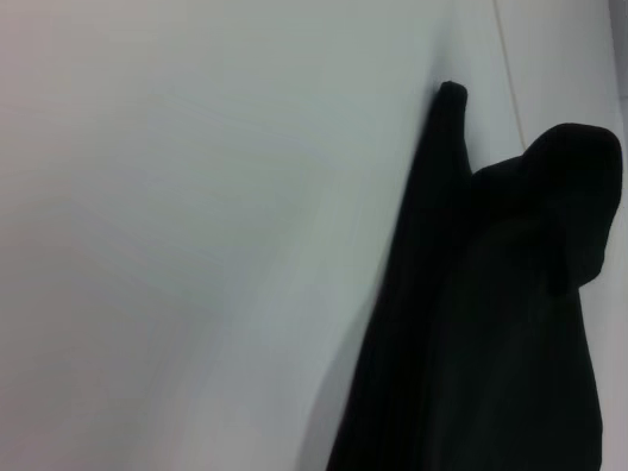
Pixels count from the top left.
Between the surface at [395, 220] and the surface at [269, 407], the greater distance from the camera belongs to the surface at [395, 220].
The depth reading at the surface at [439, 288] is 0.255 metres.
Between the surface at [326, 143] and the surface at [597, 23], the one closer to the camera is the surface at [326, 143].
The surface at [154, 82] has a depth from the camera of 0.139 metres.
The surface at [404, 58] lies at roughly 0.269 metres from the camera.
